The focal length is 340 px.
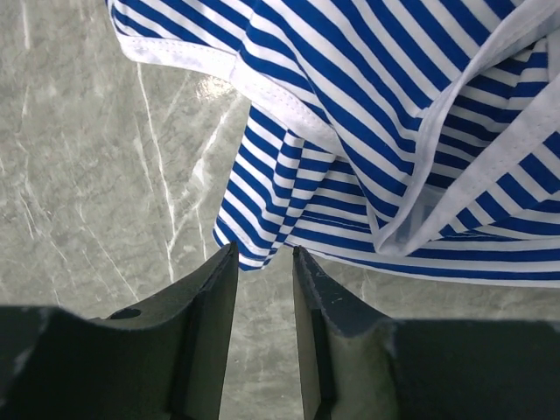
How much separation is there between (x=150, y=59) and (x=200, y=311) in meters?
0.134

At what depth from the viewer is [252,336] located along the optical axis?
0.804 feet

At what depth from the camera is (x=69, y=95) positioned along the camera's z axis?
0.210m

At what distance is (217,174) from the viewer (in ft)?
0.655

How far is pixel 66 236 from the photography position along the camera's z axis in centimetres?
26.4

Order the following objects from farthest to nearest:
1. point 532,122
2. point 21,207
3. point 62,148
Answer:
point 21,207 > point 62,148 > point 532,122

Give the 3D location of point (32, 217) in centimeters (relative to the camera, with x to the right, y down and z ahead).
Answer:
(-19.4, 0.4, 26.8)

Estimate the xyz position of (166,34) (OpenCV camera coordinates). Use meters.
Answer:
(-0.052, -0.082, 0.157)

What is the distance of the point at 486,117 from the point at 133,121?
183 millimetres

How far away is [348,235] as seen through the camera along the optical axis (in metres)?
0.173

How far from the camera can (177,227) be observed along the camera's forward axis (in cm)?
22.5

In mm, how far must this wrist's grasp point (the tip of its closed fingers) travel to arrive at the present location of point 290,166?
40

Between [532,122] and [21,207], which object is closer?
[532,122]

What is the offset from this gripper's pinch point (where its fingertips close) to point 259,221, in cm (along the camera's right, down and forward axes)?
(-0.4, -1.3, 1.9)

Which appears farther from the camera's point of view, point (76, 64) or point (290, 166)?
point (76, 64)

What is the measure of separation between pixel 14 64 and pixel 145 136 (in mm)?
99

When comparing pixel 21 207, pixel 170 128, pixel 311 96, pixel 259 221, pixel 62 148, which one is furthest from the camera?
pixel 21 207

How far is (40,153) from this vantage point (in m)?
0.237

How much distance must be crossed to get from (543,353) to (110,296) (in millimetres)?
299

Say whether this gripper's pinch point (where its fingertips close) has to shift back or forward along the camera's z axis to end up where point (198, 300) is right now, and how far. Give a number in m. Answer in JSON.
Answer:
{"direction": "back", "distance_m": 0.064}

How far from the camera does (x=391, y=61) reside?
12.4 centimetres

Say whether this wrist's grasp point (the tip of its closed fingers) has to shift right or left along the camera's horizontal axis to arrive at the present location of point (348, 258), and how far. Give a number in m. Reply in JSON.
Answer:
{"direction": "right", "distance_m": 0.043}

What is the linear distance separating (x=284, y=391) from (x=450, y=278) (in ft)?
0.518

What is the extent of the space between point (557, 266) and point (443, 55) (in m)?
0.104

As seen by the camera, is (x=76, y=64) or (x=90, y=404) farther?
(x=76, y=64)

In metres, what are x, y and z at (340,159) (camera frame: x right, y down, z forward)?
(0.030, -0.025, 0.164)

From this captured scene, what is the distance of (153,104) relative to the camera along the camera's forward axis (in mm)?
194
